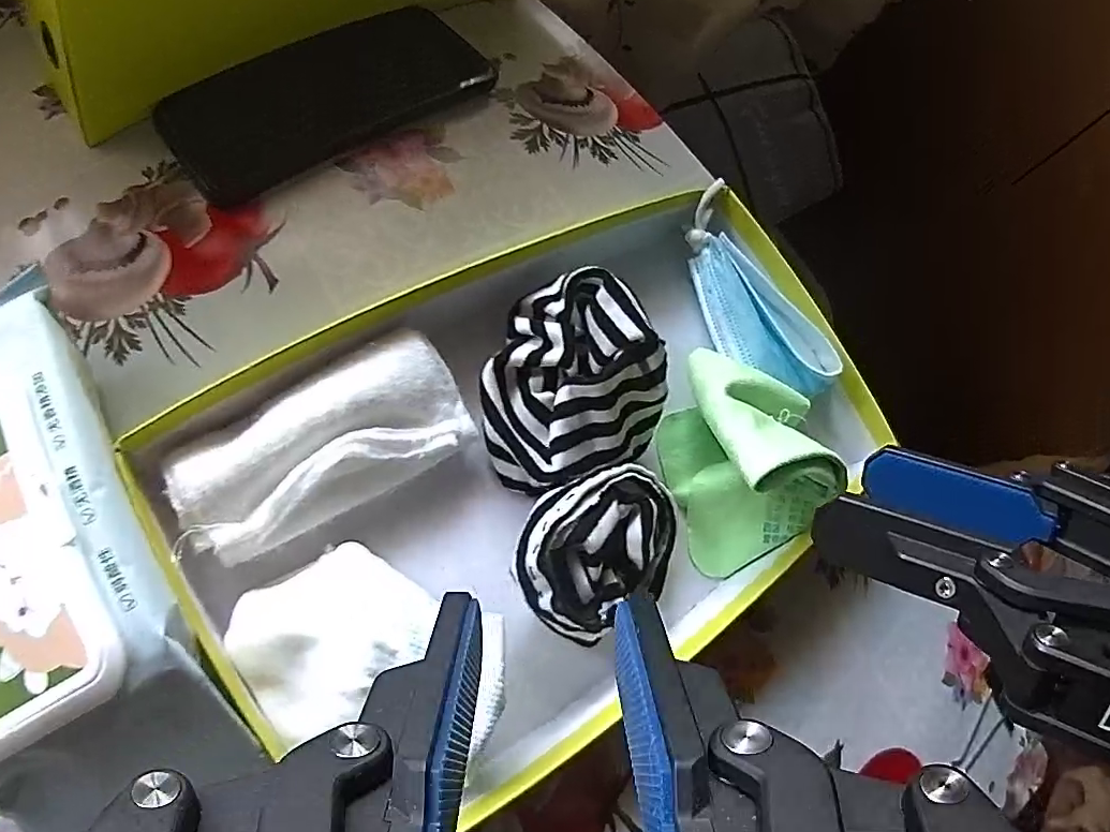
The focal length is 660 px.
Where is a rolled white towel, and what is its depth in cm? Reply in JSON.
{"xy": [322, 446], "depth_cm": 20.1}
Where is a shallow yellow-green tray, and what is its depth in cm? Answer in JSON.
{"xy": [434, 294], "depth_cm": 22.5}
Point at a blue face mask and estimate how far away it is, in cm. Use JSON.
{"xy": [761, 317], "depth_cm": 28.0}
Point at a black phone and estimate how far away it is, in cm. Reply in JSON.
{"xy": [322, 103], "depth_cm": 26.3}
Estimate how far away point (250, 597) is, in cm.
18.6
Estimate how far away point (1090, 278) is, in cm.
64.6
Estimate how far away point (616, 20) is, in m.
0.417
